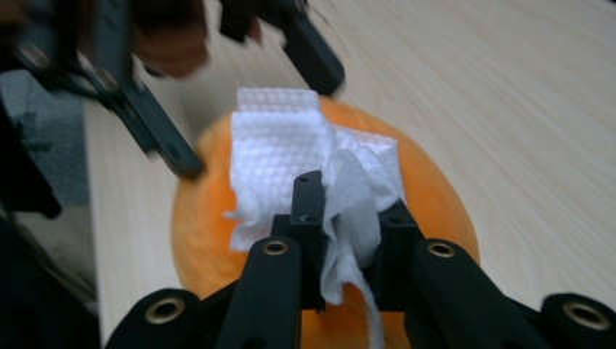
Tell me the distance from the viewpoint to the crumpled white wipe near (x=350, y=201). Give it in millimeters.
77

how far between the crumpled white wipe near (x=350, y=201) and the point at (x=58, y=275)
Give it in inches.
12.2

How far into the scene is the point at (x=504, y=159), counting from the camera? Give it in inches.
9.6

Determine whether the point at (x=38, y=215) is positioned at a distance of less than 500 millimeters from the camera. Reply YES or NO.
YES.

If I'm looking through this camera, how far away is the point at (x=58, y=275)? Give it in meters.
0.273

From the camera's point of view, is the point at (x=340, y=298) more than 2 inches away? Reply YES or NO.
YES.

